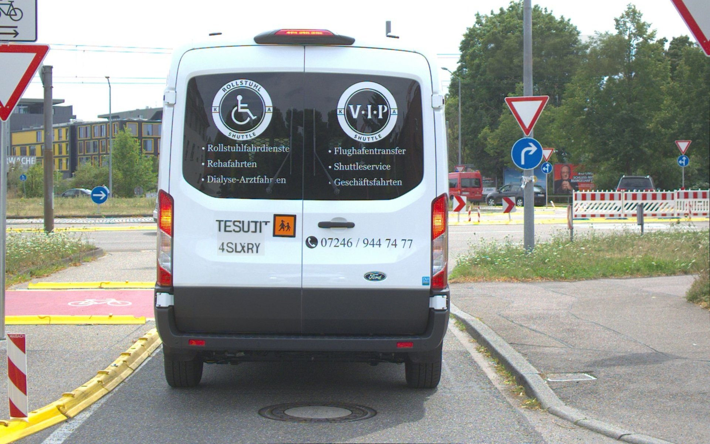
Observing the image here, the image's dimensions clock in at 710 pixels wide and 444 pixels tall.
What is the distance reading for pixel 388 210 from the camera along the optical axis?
7.98 metres

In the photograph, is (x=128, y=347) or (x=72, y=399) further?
(x=128, y=347)

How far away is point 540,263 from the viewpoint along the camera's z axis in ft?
69.0

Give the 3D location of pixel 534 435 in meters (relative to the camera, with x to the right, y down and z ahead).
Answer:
(1.11, 1.32, 7.73)

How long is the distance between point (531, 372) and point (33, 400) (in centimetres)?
389

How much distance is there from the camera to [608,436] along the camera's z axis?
7593 mm

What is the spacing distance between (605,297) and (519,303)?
1400 mm

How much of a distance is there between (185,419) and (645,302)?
341 inches

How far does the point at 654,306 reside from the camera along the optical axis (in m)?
14.7

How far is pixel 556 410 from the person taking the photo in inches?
338

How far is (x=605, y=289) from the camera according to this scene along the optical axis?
18183 millimetres

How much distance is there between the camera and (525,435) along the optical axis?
7700mm

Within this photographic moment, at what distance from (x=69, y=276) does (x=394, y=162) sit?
12748mm

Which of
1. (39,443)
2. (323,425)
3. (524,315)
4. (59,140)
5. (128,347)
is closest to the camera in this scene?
(39,443)

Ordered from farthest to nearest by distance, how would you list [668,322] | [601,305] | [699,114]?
[699,114] > [601,305] > [668,322]

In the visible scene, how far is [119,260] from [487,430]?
1663cm

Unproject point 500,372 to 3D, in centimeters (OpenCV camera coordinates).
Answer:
(120, 125, 1030)

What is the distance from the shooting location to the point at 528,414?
8.40 meters

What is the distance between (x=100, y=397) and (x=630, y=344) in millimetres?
4774

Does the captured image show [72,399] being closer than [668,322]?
Yes

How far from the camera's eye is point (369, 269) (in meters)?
7.95

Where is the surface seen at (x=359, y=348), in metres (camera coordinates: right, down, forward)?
(0.05, 0.82, 7.95)

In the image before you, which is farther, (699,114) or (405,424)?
(699,114)
